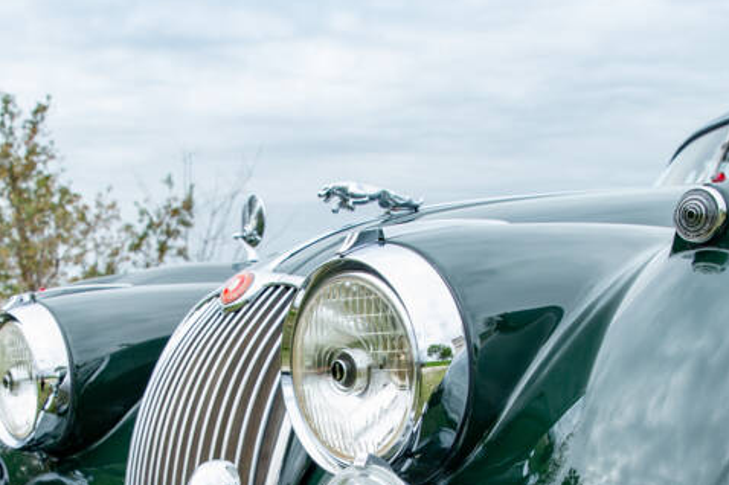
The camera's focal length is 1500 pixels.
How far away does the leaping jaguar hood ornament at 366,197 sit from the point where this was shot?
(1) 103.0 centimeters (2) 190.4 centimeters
(2)
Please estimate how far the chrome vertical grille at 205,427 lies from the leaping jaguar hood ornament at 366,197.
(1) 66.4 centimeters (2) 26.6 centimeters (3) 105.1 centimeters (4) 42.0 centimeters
(4)
